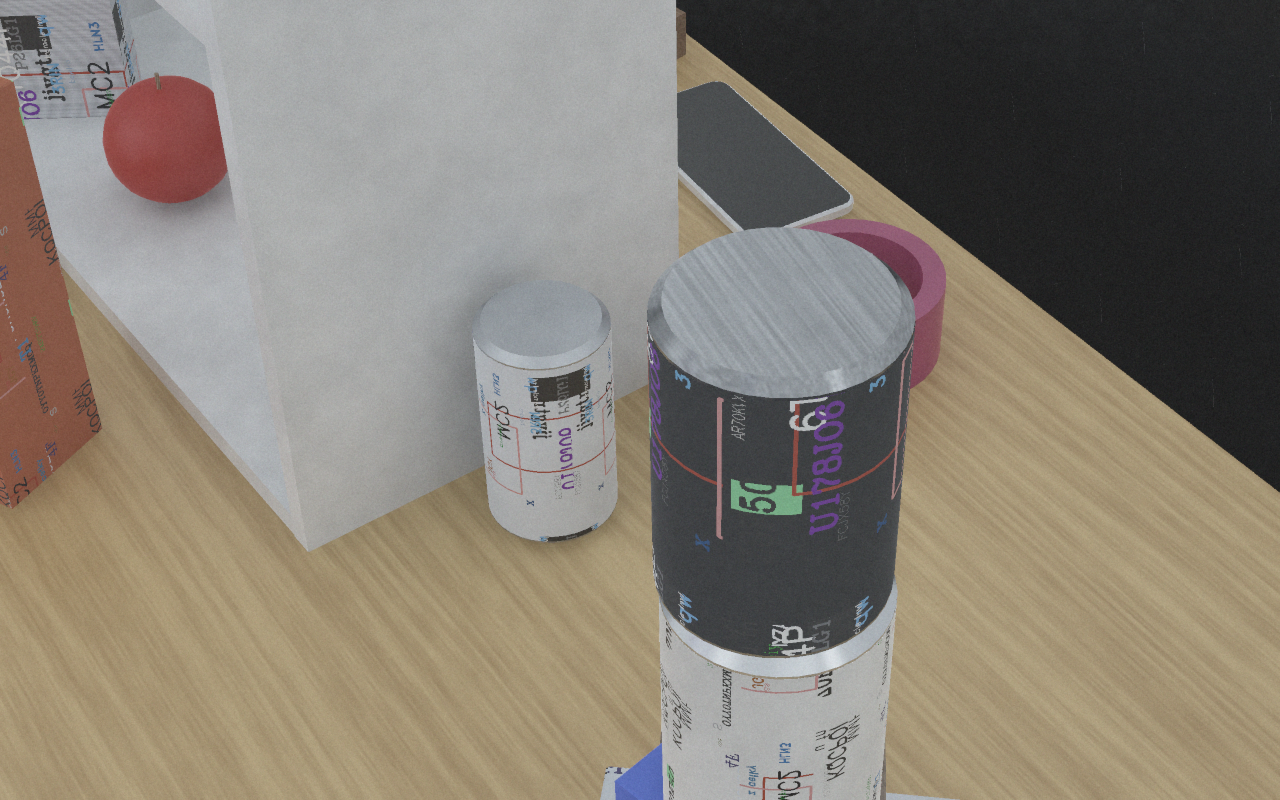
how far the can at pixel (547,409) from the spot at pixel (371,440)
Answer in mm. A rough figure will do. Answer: 102 mm
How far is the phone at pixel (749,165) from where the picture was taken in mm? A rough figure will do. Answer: 1285 mm
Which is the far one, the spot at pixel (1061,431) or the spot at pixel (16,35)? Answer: the spot at pixel (16,35)
